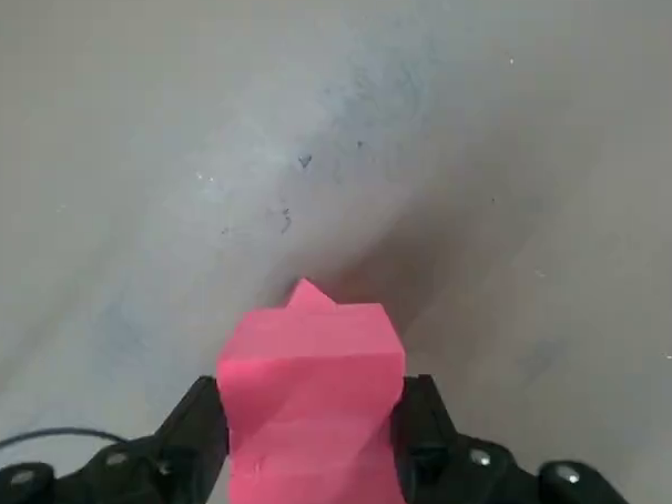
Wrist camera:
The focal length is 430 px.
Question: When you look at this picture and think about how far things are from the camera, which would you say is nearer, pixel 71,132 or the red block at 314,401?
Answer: the red block at 314,401

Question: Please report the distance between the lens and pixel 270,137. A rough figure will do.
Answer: 0.25 metres

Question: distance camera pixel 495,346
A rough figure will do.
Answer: 0.27 metres

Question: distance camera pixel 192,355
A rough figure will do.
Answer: 0.26 metres

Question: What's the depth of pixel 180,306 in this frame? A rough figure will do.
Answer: 0.26 metres

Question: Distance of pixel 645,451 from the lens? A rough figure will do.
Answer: 0.28 metres

